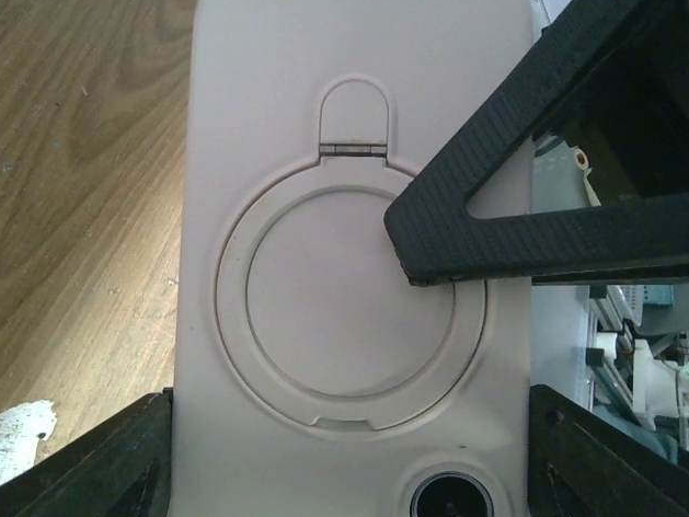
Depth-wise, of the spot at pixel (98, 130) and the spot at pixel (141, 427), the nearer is the spot at pixel (141, 427).
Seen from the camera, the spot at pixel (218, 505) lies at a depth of 65 millimeters.
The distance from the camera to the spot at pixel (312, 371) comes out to 86 millimeters.
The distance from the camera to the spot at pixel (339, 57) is 90 millimeters.
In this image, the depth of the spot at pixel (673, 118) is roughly 92 millimeters.
